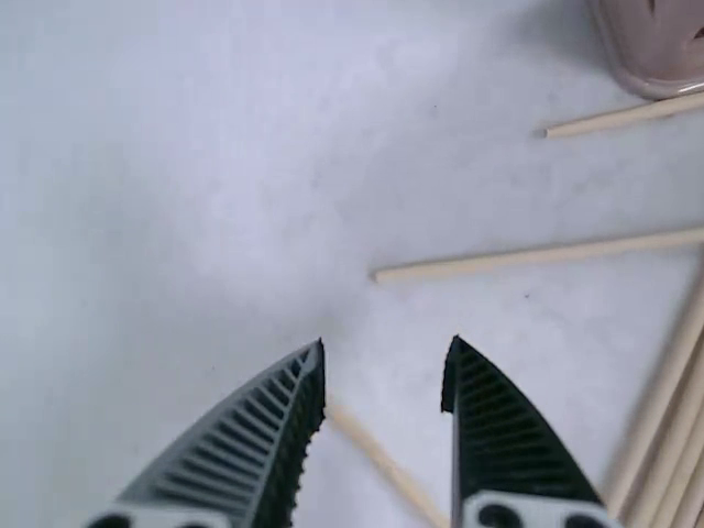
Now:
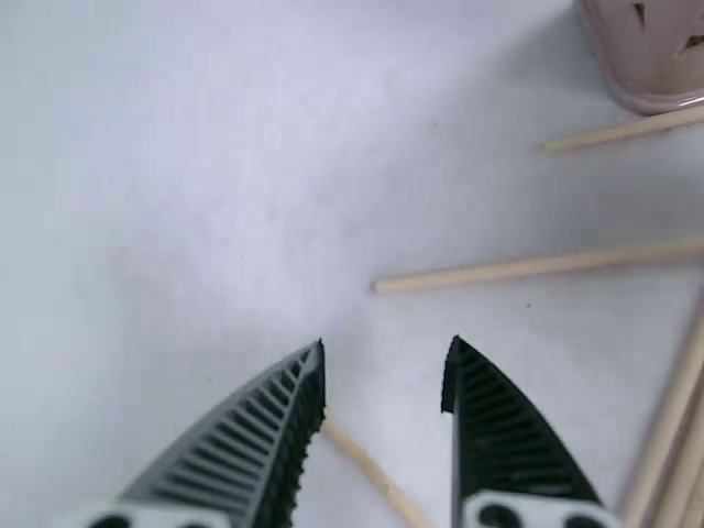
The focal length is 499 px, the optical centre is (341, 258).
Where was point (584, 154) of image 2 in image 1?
[585, 140]
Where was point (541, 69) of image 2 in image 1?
[544, 47]
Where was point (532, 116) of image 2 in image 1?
[534, 98]
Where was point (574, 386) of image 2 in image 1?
[568, 373]
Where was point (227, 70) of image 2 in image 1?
[213, 44]
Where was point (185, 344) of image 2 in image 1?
[187, 336]
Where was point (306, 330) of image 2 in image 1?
[307, 321]
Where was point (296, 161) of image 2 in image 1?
[291, 145]
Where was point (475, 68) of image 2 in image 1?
[476, 45]
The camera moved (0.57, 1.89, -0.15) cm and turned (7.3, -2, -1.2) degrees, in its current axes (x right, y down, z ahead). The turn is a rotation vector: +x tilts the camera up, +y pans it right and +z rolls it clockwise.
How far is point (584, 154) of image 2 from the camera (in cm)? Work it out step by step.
Match in image 1: (585, 140)
Lens distortion: small
Corrected for the turn = (585, 140) rotated by (-7.3, 2, 1.2) degrees = (603, 209)
Parallax in y = 209 - 154 = 55 px
Pixels from centre = 209 - 258 = -49 px
Depth = (focal length * move down - pixels from centre * move ahead) / parallax = (499 * 1.89 - (-49) * (-0.15)) / 55 = (943.11 - 7.35) / 55 = 935.76 / 55 = 17.0 cm
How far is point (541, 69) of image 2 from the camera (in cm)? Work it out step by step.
Match in image 1: (544, 47)
Lens distortion: small
Corrected for the turn = (544, 47) rotated by (-7.3, 2, 1.2) degrees = (559, 120)
Parallax in y = 120 - 69 = 51 px
Pixels from centre = 120 - 258 = -138 px
Depth = (focal length * move down - pixels from centre * move ahead) / parallax = (499 * 1.89 - (-138) * (-0.15)) / 51 = (943.11 - 20.7) / 51 = 922.41 / 51 = 18.1 cm
